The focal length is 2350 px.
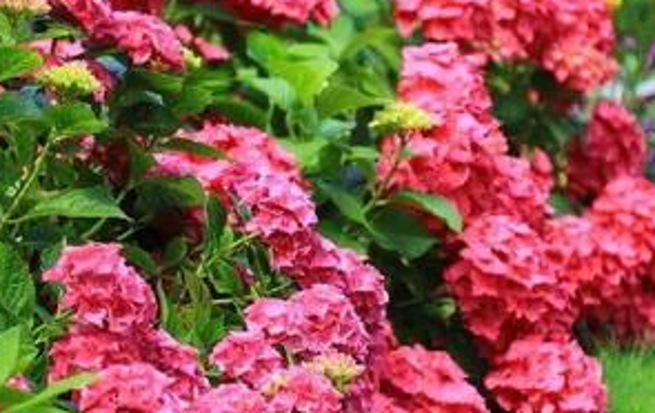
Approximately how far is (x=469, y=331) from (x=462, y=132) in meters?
0.50

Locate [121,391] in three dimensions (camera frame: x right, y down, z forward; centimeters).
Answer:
(-31, 28, 349)

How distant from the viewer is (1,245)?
3706 millimetres

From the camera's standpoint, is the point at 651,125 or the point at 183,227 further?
the point at 651,125

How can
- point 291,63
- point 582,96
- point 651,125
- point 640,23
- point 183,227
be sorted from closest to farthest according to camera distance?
point 183,227, point 291,63, point 582,96, point 651,125, point 640,23

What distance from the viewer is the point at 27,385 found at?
3.53 metres

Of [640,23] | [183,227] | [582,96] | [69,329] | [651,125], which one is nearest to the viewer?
[69,329]

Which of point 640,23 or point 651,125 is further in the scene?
point 640,23

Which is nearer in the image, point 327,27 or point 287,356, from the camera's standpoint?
point 287,356

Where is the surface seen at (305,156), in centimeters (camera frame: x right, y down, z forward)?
(-5, -10, 486)

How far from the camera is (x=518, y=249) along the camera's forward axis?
511cm

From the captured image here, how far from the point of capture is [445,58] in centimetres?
534

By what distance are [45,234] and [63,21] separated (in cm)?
45

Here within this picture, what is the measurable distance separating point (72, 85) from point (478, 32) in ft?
6.89

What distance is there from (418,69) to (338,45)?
30 centimetres

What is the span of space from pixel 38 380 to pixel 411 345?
1.69 meters

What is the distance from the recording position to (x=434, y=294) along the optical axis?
5.17 meters

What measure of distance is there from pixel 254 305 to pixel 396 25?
2.01 m

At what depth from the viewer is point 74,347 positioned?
3591 mm

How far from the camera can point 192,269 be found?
4.20 metres

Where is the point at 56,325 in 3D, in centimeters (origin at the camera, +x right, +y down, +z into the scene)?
(-42, 19, 367)

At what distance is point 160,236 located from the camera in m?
4.39

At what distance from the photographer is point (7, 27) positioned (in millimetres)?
4049
